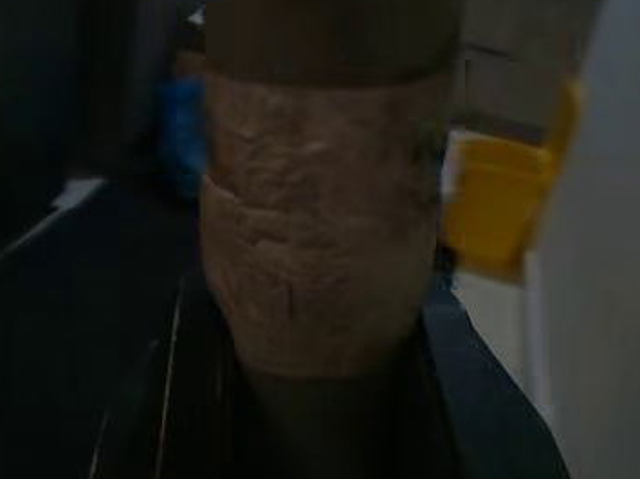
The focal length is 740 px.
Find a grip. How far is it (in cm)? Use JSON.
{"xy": [325, 236], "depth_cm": 6.6}
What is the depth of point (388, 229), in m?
0.066
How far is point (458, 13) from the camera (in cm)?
6.6
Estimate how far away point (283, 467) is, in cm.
7.8
